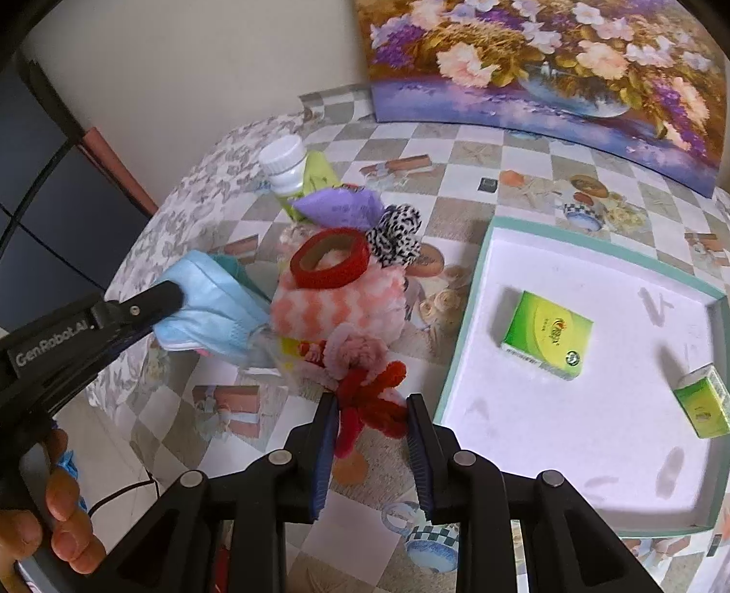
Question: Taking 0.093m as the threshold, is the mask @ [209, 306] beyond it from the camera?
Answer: yes

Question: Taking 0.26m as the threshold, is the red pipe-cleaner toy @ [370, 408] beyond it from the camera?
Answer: no

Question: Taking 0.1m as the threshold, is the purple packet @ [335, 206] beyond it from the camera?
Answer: yes

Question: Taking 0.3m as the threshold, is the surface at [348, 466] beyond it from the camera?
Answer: no

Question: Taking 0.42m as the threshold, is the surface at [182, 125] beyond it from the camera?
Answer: yes

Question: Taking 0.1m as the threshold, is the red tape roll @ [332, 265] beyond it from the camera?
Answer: yes

